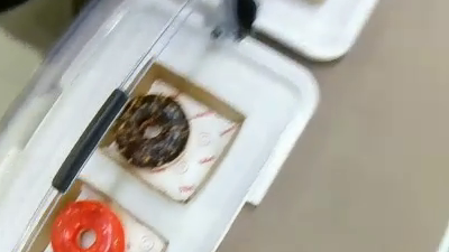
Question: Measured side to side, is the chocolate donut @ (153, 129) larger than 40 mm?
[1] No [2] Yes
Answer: 2

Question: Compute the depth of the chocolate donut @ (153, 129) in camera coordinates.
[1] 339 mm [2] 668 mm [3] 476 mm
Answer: 3

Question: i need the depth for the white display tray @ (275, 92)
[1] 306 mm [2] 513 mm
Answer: 2

